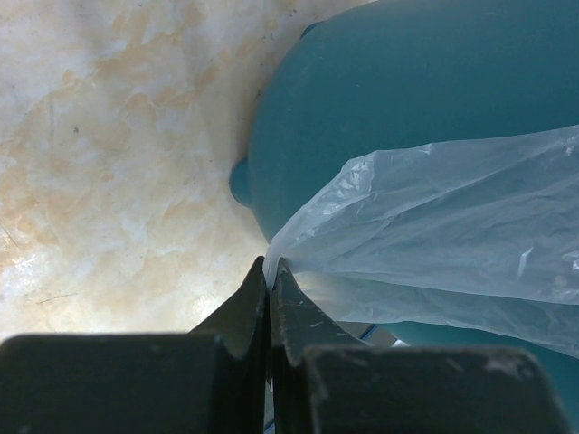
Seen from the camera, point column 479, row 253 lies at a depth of 0.149m.
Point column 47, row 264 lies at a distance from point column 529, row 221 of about 0.224m.
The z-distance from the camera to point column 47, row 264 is 0.200m.
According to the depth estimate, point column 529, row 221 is 0.144m from the camera.
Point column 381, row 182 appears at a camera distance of 0.153m.
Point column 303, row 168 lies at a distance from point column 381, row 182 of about 0.056m.
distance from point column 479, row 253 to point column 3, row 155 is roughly 0.210m
